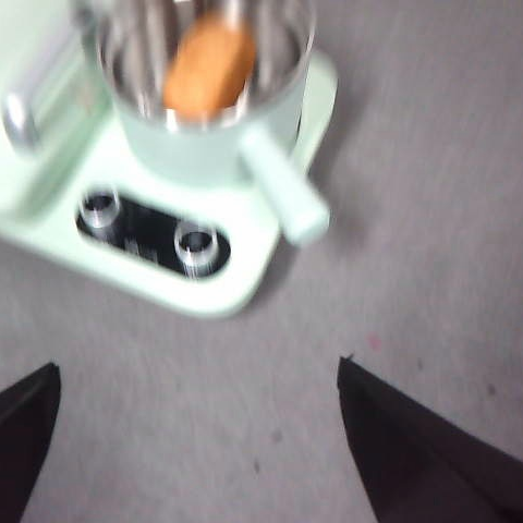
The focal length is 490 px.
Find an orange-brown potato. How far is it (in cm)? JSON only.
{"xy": [213, 65], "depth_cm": 35.2}
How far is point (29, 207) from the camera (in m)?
0.397
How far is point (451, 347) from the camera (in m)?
0.388
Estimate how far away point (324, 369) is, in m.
0.390
